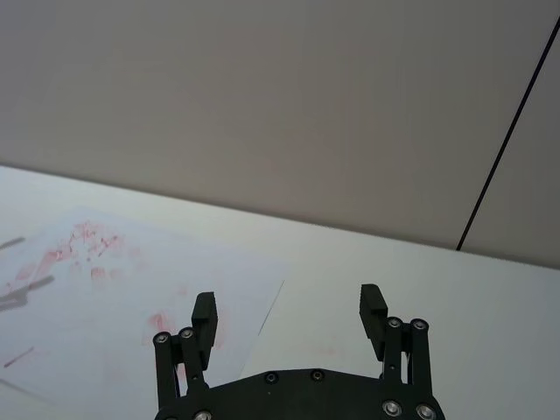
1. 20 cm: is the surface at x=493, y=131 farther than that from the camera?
yes
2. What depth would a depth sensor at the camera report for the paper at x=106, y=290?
33.8 cm
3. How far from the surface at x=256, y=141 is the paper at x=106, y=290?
23.6 cm
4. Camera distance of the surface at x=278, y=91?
39.0 cm
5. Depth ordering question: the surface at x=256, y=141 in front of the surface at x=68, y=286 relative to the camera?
no
